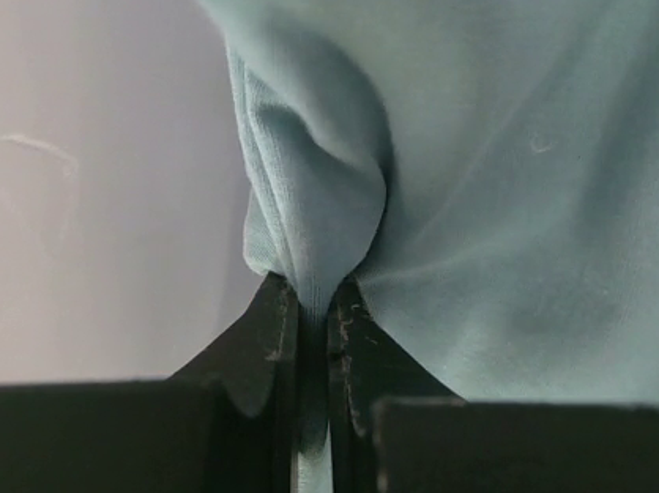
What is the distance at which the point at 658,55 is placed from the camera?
143 millimetres

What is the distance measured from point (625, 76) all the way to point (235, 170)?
10.4 cm

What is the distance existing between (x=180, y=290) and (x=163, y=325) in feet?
0.040

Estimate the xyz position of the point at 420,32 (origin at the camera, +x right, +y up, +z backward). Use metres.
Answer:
(0.019, 0.046, -0.129)

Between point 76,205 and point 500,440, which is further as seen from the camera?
point 76,205

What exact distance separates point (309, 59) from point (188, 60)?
0.117ft

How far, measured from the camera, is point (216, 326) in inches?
8.02

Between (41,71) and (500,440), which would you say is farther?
(41,71)

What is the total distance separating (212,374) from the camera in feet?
0.273

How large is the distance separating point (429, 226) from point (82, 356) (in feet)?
0.323

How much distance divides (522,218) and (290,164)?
6.7cm

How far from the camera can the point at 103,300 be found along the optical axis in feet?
0.532

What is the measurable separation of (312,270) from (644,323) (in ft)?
0.314

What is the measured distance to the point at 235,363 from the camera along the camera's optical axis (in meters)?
0.087

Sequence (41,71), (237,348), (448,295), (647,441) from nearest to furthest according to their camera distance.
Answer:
(647,441), (237,348), (41,71), (448,295)

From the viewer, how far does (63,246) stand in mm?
144

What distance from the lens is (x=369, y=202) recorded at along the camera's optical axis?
0.135 m

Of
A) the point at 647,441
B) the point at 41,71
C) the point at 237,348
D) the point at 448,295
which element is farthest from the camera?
the point at 448,295

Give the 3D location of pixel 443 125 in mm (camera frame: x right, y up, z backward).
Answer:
(26, 28, -141)

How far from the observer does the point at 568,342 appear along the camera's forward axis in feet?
0.542

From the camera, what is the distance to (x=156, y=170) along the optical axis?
15.2cm

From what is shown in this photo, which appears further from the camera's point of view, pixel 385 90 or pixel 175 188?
pixel 175 188

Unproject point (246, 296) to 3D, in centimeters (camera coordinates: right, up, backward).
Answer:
(-2.8, -1.7, -20.8)
